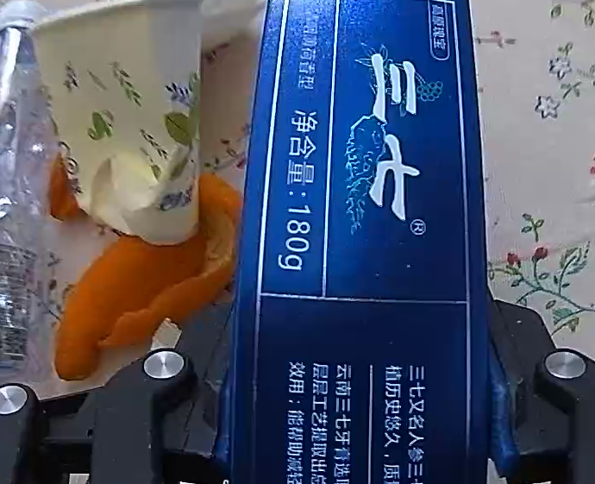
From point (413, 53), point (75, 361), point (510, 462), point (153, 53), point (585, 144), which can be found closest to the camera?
point (510, 462)

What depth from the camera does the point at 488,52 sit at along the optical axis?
18.9 centimetres

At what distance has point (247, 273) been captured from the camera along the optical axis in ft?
0.288

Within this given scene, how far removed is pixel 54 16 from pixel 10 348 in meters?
0.117

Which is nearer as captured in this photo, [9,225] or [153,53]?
[153,53]

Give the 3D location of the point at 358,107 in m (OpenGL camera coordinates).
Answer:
(0.011, 0.024, -0.091)

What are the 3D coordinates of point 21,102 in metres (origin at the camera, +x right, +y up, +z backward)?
(-0.129, 0.057, -0.217)

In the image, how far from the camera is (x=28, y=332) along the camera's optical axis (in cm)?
18.5

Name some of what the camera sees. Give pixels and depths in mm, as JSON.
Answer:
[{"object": "dark blue toothpaste box", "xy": [368, 175], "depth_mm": 90}, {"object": "floral tablecloth", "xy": [585, 107], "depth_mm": 172}]

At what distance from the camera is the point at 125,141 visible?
172 mm

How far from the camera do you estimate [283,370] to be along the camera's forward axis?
8.5 cm

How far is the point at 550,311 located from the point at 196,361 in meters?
0.126

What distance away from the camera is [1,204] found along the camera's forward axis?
18.9cm

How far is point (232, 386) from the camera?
0.279 ft

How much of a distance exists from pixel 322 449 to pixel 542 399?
0.036m

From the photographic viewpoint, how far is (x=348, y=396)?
8.5cm

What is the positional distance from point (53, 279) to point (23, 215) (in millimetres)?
43

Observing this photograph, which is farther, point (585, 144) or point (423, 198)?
point (585, 144)
